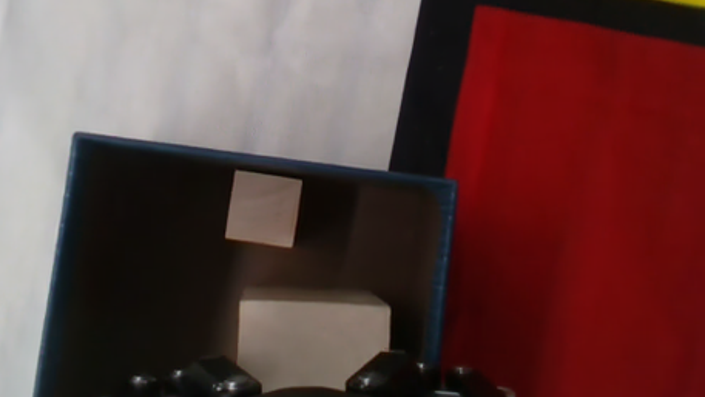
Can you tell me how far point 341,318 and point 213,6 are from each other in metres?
0.164

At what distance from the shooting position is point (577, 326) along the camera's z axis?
344 mm

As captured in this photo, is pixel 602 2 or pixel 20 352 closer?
pixel 20 352

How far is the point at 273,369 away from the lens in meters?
0.266

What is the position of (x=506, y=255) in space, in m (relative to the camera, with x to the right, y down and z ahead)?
(0.074, 0.027, 0.341)

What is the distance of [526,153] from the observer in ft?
1.128

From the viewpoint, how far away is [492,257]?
0.341 metres

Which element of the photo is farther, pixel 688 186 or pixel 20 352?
pixel 688 186

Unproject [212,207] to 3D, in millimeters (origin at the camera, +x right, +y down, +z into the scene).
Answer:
(-66, 4, 323)

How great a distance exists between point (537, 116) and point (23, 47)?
24.9 centimetres

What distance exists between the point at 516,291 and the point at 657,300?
0.069 meters

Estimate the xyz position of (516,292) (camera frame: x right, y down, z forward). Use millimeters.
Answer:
(78, 45, 341)

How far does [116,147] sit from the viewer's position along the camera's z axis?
0.265 meters

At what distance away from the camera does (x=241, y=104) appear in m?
0.331

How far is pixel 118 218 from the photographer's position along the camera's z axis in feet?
1.011

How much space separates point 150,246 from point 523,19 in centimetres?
21.1

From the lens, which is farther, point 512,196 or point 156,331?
point 512,196

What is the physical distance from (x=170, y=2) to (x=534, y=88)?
0.182 m

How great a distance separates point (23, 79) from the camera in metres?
0.321

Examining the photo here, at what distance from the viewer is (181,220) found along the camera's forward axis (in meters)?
0.320

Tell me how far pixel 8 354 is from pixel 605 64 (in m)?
0.316
